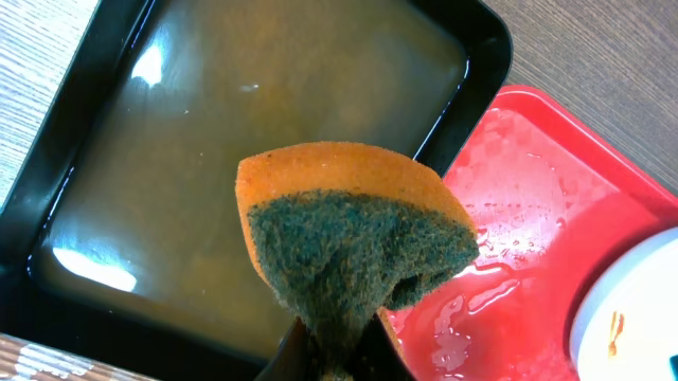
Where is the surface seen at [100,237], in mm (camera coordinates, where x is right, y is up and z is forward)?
(-141, -27, 200)

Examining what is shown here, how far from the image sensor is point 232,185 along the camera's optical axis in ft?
0.69

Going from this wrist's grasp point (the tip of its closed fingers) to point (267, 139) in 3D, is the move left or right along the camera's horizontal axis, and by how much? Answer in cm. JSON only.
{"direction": "left", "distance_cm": 4.3}

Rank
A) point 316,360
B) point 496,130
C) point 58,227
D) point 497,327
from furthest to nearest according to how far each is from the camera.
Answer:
point 497,327, point 496,130, point 58,227, point 316,360

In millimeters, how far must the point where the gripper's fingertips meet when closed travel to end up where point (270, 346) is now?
172

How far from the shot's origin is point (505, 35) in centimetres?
18.3

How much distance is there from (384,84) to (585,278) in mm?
243

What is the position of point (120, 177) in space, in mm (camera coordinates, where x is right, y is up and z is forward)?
(-126, 8, 195)

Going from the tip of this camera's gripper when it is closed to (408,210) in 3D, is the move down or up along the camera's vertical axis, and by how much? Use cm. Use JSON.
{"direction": "up", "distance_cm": 3.0}

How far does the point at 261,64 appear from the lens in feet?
0.64

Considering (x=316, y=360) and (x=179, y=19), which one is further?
(x=179, y=19)

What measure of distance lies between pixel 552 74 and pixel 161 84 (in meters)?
0.25

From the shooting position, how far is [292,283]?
0.228 ft

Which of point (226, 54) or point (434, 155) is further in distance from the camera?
point (434, 155)

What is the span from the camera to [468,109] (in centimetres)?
20.4

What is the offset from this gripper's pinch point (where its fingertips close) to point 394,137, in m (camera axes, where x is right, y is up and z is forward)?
(0.036, 0.069, 0.127)

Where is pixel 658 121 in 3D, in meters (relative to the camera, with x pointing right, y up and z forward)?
(0.251, 0.055, 0.269)

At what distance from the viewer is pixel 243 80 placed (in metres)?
0.20

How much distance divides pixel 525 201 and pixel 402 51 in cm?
14.7

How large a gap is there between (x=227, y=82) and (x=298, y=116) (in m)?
0.04

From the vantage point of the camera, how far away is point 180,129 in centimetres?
19.6

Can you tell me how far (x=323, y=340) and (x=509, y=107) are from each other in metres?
0.22

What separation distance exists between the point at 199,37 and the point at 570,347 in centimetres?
38.0

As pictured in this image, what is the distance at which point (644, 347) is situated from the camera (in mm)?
316

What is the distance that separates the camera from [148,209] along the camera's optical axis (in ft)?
0.67

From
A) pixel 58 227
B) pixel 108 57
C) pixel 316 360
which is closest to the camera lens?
pixel 316 360

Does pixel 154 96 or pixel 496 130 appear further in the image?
pixel 496 130
